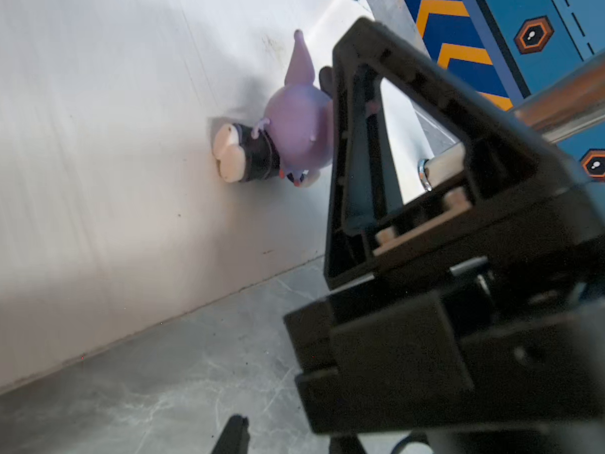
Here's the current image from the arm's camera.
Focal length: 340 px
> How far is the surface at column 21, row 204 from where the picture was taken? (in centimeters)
9.3 centimeters from the camera.
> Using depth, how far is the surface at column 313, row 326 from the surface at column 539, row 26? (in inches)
Around 24.1 inches.
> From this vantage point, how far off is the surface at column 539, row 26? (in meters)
Somewhere near 0.505 meters.
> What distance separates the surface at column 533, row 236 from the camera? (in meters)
It's 0.068 meters away.
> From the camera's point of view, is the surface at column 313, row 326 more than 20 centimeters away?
No
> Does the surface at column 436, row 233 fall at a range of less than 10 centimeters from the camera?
Yes
